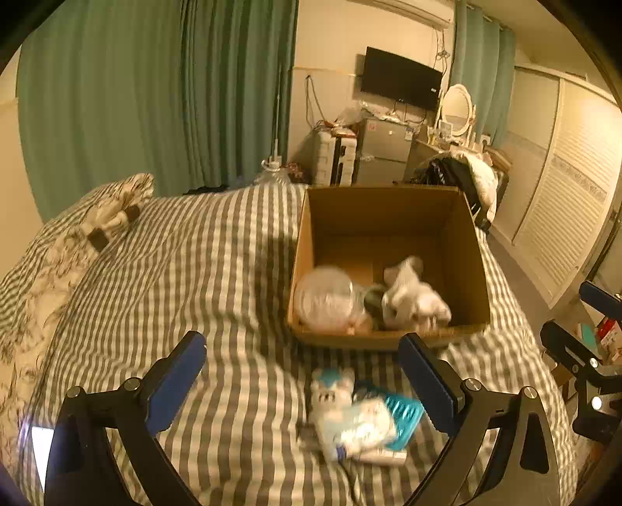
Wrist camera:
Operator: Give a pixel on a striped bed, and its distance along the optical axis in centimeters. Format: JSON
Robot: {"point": [194, 273], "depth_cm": 30.0}
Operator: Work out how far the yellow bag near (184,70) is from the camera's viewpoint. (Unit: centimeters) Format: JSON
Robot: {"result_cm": null}
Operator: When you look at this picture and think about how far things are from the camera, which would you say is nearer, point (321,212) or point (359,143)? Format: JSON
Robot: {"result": "point (321,212)"}
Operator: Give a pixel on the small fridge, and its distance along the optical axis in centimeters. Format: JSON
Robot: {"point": [383, 151], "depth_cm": 152.4}
